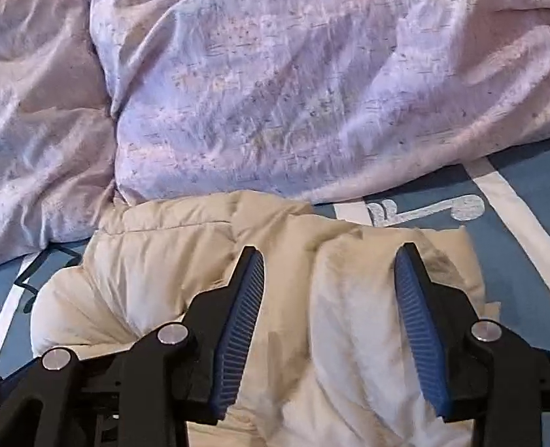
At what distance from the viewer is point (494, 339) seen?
0.071 meters

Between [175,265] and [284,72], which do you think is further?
[284,72]

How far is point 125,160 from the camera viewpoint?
0.407 m

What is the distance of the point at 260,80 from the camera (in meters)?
0.319

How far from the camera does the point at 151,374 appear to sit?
0.071 m

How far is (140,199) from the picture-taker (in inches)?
16.51

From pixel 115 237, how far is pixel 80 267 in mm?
36

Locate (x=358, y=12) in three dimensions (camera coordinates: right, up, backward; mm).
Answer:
(63, 165, -279)

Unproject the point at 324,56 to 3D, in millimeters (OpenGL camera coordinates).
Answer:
(38, 134, -302)

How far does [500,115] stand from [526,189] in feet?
0.236

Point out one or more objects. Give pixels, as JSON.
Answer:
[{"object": "jacket", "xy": [344, 417]}]

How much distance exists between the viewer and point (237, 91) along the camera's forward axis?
0.329 metres

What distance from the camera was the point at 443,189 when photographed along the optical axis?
34.2 centimetres

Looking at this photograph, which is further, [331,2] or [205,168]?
[205,168]

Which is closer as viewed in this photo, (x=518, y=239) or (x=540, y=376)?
(x=540, y=376)

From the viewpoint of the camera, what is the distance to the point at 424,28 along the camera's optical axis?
0.273 m

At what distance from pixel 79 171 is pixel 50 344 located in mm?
242

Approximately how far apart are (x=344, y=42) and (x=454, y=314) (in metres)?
0.269
